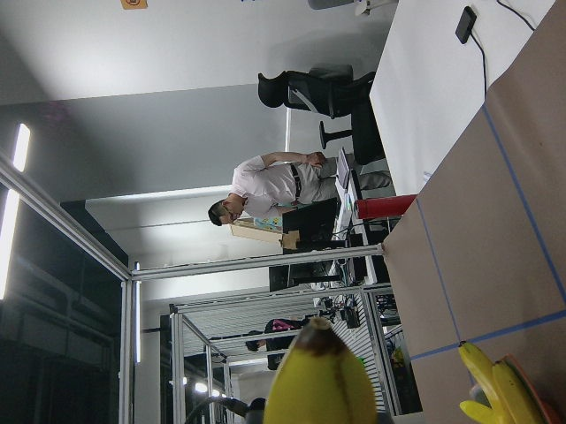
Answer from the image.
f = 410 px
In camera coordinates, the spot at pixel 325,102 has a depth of 298 centimeters.
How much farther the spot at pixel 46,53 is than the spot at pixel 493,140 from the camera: 210 centimeters.
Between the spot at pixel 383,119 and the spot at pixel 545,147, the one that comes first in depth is the spot at pixel 545,147.
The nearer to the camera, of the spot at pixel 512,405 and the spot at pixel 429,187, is the spot at pixel 512,405.
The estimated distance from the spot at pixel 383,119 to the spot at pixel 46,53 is 252 centimeters.
